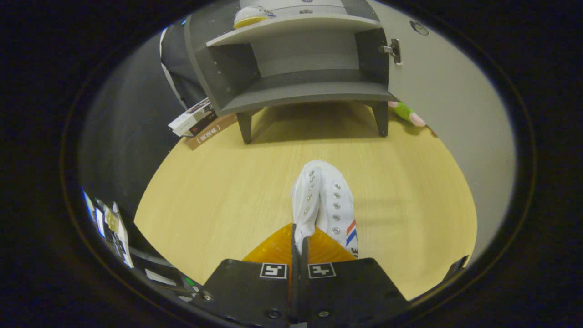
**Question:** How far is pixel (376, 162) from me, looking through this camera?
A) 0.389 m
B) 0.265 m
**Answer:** B)

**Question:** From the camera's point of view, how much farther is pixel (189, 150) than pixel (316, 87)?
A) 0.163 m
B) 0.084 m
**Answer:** A)

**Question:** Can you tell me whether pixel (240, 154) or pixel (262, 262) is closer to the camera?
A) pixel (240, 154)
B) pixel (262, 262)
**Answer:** B)

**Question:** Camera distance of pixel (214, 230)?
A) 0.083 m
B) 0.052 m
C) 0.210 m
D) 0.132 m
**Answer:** C)

